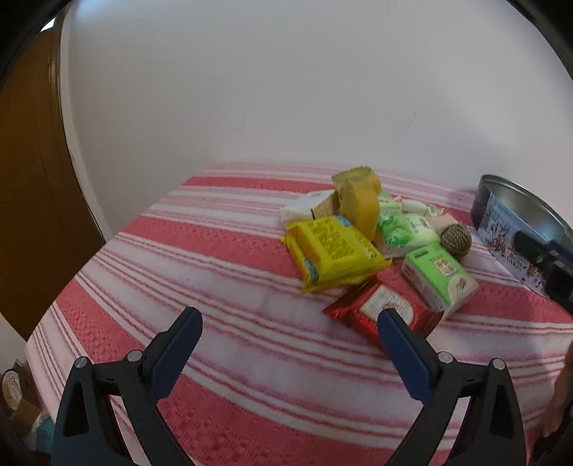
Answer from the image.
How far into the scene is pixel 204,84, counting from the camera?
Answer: 15.8 inches
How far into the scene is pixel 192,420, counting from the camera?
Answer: 4.5 inches
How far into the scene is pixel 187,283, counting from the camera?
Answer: 8.8 inches
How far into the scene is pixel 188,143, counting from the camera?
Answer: 20.7 inches
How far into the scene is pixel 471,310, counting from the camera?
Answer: 6.2 inches
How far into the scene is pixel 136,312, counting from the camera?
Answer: 7.5 inches
